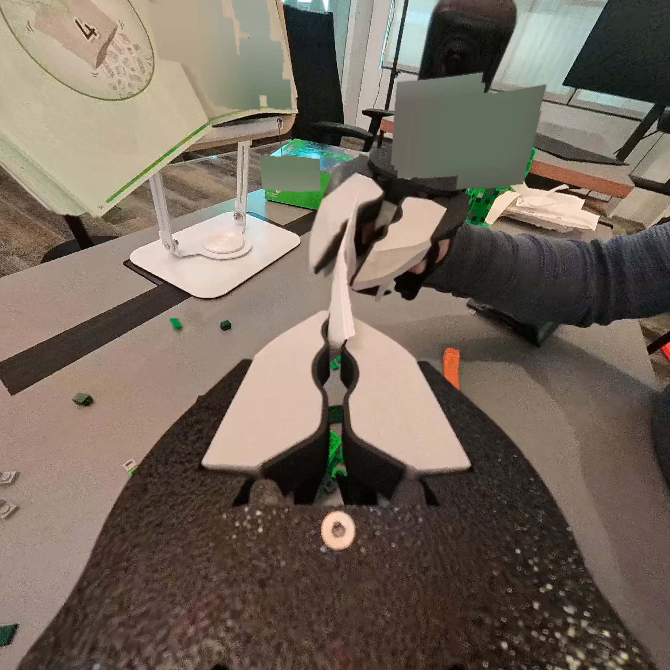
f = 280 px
Looking through the camera, the grey table at x=109, y=362 is about 28.5 centimeters away.
The picture puts the white stand at x=217, y=261 at a depth of 42.1 centimeters.
Out of the small white paper bag at x=341, y=308 and the open instruction booklet at x=90, y=109, the one further from the camera is the open instruction booklet.
